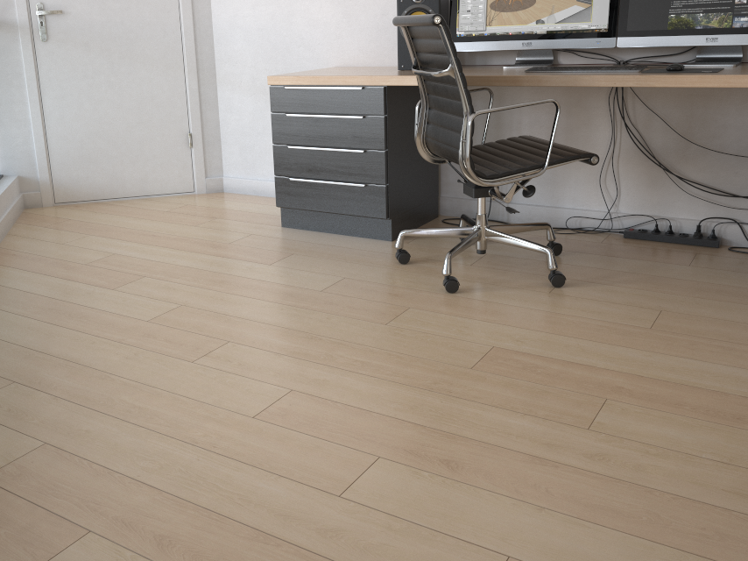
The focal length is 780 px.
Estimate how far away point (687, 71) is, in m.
2.84
